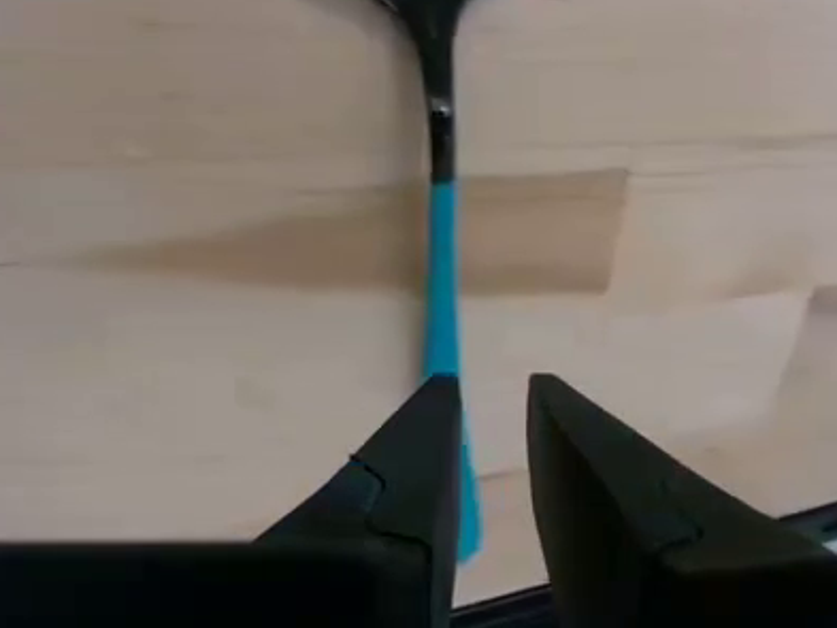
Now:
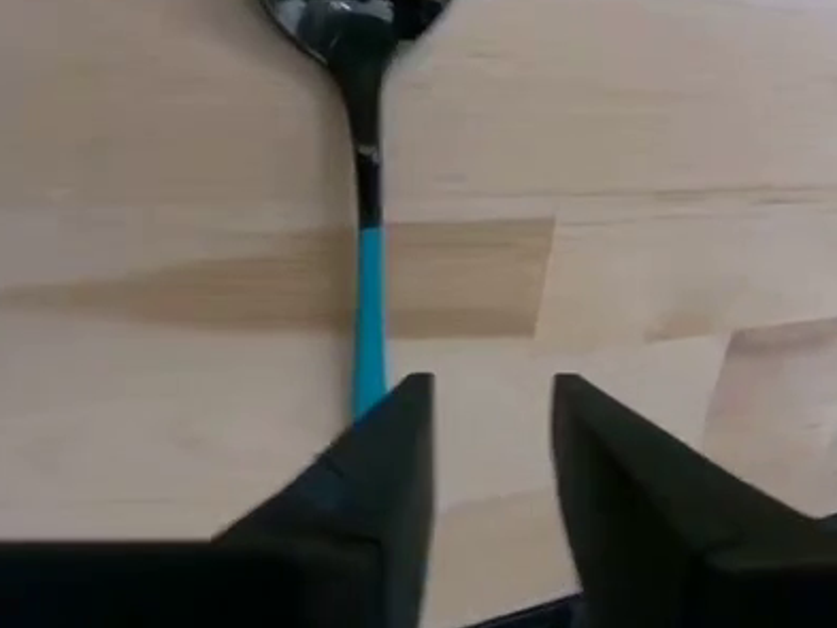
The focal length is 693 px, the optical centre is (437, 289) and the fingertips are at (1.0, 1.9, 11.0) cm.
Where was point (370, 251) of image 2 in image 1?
[442, 211]
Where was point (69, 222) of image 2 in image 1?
[145, 181]
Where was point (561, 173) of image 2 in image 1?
[637, 121]
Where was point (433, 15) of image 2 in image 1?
out of view
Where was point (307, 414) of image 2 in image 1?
[382, 375]
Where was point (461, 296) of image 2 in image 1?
[534, 253]
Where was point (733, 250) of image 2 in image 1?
[818, 201]
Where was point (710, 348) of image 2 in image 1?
[790, 305]
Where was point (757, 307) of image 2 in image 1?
out of view
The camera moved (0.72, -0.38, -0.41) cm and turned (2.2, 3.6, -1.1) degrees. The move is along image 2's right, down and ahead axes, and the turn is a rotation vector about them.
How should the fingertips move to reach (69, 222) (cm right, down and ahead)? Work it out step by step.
In image 1: (145, 181)
Lens distortion: small
With the camera's turn undone = (145, 181) rotated by (-2.2, -3.6, 1.1) degrees = (96, 199)
Shift in x = 96 - 69 = 27 px
Pixels from centre = 96 - 437 = -341 px
Depth = (focal length * move right - pixels from centre * move ahead) / shift = (693 * 0.72 - (-341) * (-0.41)) / 27 = (498.96 - 139.81) / 27 = 359.15 / 27 = 13.3 cm
Right of the camera = (x - centre x) * depth / focal length = (69 - 437) * 13.3 / 693 = -7.1 cm
Down from the camera = (y - centre y) * depth / focal length = (222 - 289) * 13.3 / 693 = -1.3 cm
From the fingertips = (right, down, depth) - fingertips = (-7.1, -1.3, 13.3) - (1.0, 1.9, 11.0) = (-8.1, -3.2, 2.3) cm
Would closing now pinch that exact spot? no
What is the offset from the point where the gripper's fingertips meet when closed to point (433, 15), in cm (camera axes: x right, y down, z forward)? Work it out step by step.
In image 1: out of view, so can't triangulate
Depth ≈ 13.2 cm
Right of the camera = (x - centre x) * depth / focal length = (433 - 437) * 13.2 / 693 = -0.1 cm
Down from the camera = (y - centre y) * depth / focal length = (15 - 289) * 13.2 / 693 = -5.2 cm
From the fingertips = (right, down, depth) - fingertips = (-0.1, -5.2, 13.2) - (1.0, 1.9, 11.0) = (-1.1, -7.1, 2.2) cm
Would closing now pinch that exact spot? no
